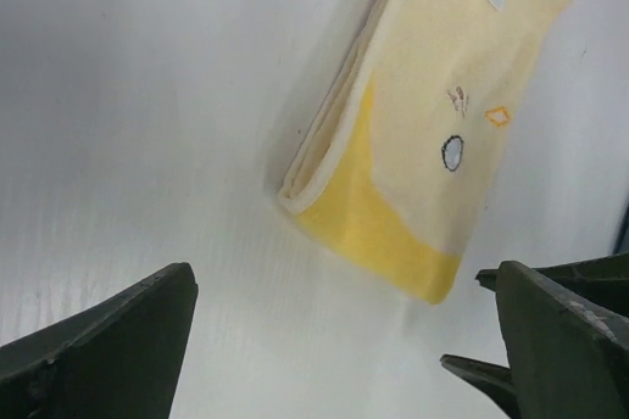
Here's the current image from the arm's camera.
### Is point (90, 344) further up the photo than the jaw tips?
No.

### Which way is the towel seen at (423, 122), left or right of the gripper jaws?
Right, that's it.

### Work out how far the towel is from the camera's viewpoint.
That's 26.9cm.

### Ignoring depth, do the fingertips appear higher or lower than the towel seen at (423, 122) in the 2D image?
In the 2D image, the fingertips appear lower than the towel seen at (423, 122).

